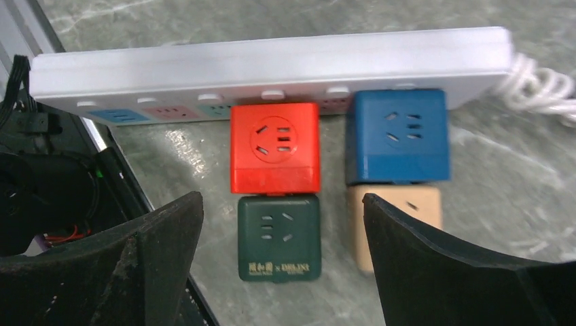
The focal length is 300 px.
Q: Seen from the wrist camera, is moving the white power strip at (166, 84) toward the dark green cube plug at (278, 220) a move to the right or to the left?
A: right
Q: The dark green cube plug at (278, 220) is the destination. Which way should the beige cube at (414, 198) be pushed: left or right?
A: left
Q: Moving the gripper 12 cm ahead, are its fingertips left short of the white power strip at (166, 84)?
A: no
